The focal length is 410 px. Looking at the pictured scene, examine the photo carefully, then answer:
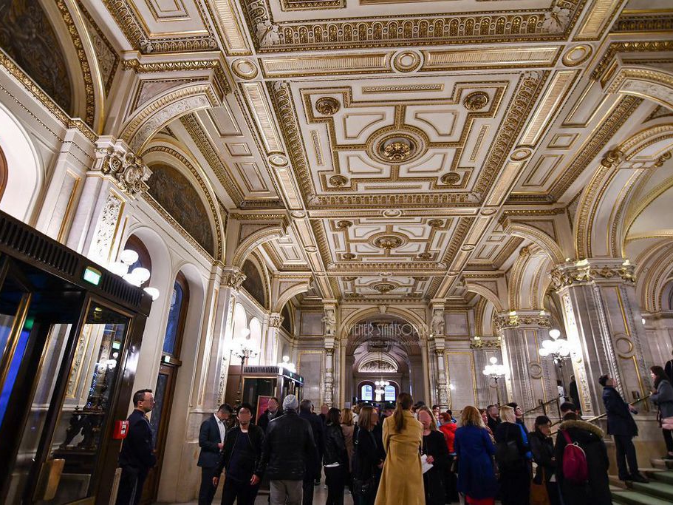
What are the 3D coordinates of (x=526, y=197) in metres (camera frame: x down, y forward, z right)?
(-1.29, 9.47, 4.48)

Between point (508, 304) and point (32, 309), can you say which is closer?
point (32, 309)

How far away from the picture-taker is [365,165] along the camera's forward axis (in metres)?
8.45

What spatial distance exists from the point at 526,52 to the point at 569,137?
2.66 m

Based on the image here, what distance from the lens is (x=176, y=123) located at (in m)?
6.96

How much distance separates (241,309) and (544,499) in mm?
8137

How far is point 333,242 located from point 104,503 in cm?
979

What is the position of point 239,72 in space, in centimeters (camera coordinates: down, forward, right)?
(-254, 583, -136)

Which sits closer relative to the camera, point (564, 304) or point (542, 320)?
point (564, 304)

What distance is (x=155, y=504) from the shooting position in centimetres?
708

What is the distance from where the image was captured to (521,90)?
20.1 feet

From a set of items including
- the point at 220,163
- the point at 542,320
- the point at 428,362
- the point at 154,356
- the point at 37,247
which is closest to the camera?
the point at 37,247

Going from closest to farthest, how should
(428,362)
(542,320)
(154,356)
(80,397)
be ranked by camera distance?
1. (80,397)
2. (154,356)
3. (542,320)
4. (428,362)

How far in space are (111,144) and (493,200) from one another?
7506mm

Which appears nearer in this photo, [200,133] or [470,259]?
[200,133]

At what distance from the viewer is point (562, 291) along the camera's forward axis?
8.95 meters

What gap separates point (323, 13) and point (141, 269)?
391 centimetres

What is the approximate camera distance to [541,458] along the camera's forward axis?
4.64m

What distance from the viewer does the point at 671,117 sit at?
20.8 feet

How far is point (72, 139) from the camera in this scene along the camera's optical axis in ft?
15.5

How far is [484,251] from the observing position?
41.8 ft

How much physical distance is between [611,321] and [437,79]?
601 cm

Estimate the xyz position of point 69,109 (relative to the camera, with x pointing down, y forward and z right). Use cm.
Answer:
(-167, 489, -311)
